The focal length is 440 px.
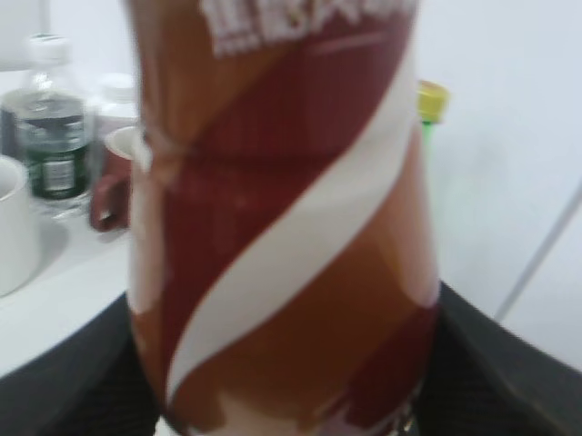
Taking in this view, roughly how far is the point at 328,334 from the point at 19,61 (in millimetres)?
766

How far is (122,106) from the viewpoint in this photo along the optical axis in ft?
1.390

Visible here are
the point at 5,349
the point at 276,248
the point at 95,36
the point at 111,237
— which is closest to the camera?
the point at 276,248

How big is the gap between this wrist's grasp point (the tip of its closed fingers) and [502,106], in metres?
0.338

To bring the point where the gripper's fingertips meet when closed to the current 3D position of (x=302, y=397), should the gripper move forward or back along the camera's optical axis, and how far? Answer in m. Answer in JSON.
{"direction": "back", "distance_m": 0.046}

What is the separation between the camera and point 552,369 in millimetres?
70

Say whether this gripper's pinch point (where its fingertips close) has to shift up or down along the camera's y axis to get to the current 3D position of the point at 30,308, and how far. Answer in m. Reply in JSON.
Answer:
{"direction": "down", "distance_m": 0.051}

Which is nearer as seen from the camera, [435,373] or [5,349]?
[435,373]

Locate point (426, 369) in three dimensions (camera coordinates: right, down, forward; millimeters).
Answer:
(28, 35, 93)

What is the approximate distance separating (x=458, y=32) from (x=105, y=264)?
359mm

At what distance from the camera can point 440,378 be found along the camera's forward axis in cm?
8.7

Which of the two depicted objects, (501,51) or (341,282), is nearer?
(341,282)

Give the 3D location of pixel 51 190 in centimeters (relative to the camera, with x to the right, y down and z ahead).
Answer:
(-20.9, -1.0, 39.0)

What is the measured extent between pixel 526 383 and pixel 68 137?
38.5cm

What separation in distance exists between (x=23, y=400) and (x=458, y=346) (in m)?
0.069

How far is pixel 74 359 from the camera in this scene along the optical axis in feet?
0.249

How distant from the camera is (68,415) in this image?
0.062 metres

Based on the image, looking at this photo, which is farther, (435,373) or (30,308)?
(30,308)

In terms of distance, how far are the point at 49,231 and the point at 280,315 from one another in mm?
385

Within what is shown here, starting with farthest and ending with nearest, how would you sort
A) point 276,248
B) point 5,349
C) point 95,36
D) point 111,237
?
1. point 95,36
2. point 111,237
3. point 5,349
4. point 276,248

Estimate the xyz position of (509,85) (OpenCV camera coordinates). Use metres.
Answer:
(0.182, -0.097, 0.378)

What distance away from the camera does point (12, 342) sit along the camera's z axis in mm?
296

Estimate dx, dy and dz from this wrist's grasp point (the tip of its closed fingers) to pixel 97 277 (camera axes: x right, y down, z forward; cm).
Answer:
(-15.4, 3.5, 23.6)

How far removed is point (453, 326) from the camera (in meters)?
0.084

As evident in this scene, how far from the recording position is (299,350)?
0.072 meters

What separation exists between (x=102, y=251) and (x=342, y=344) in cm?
35.5

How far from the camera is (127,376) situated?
8.4 centimetres
